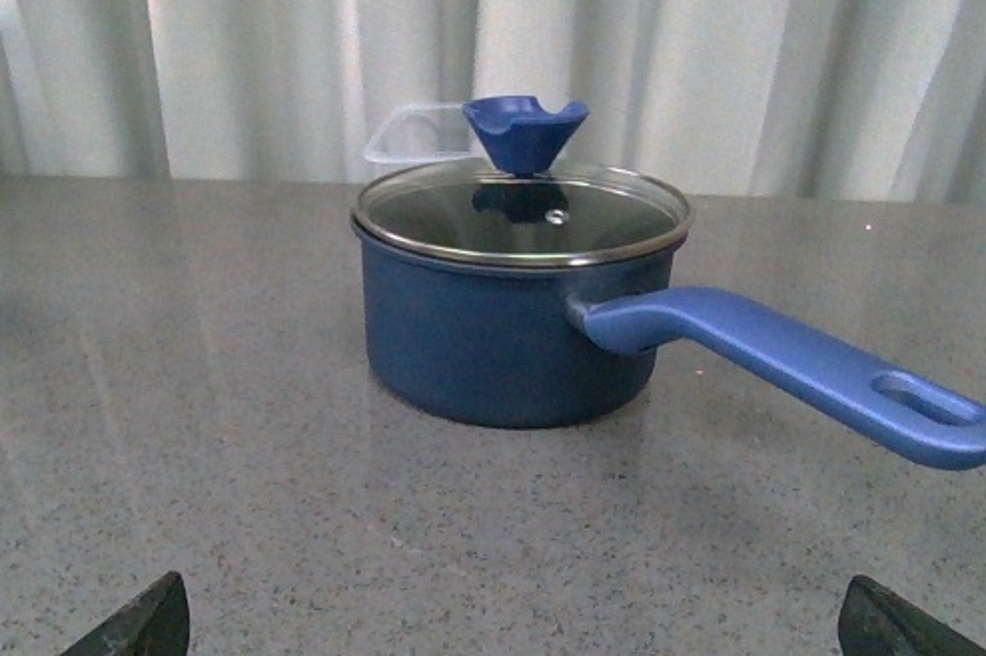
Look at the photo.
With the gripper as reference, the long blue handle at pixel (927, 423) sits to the right.
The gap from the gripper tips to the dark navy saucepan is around two hundred sixty-two millimetres.
